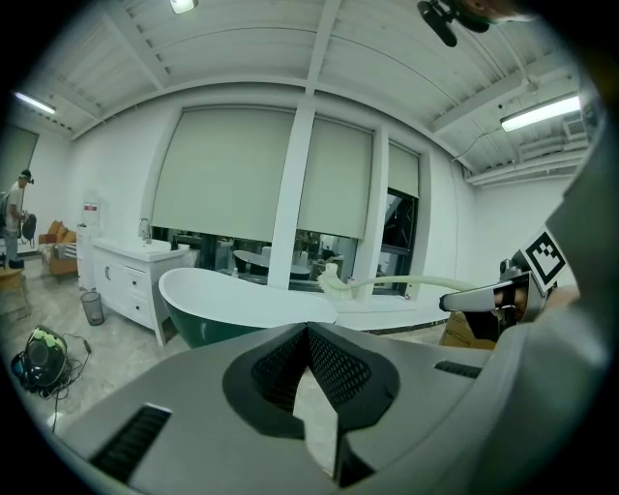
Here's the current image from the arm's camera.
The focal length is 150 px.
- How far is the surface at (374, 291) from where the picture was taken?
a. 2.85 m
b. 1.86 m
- b. 1.86 m
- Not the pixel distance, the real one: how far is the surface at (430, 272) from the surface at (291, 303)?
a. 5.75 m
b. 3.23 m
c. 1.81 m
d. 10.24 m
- c. 1.81 m
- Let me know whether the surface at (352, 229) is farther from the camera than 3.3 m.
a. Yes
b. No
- b. No
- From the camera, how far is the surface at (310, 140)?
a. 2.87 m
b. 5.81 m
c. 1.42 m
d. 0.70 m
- c. 1.42 m
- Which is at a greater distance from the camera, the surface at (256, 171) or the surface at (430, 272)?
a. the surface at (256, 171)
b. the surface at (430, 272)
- b. the surface at (430, 272)
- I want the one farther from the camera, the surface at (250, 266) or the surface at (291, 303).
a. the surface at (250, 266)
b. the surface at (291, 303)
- a. the surface at (250, 266)
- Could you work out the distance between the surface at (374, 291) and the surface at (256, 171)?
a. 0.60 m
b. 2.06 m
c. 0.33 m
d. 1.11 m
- b. 2.06 m
